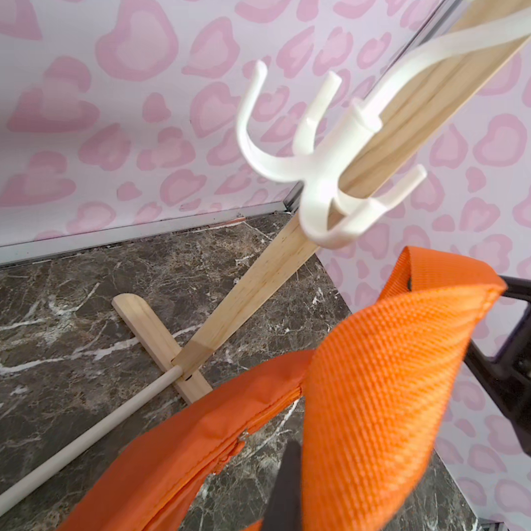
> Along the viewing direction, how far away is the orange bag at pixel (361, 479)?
0.066 metres.
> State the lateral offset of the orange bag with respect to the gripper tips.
0.011 metres right.
